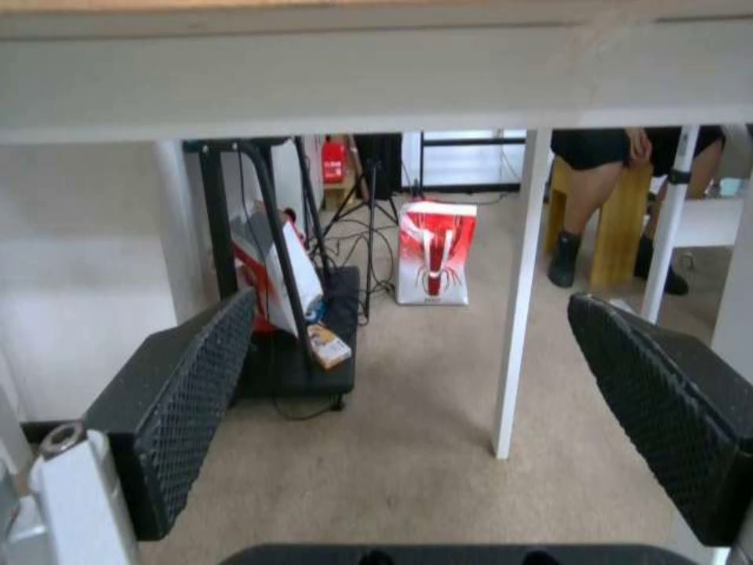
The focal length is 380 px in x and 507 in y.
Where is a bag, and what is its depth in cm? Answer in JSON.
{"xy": [435, 228], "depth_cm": 150.6}
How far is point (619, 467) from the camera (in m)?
0.930
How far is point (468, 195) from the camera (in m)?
2.911
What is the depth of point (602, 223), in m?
1.641
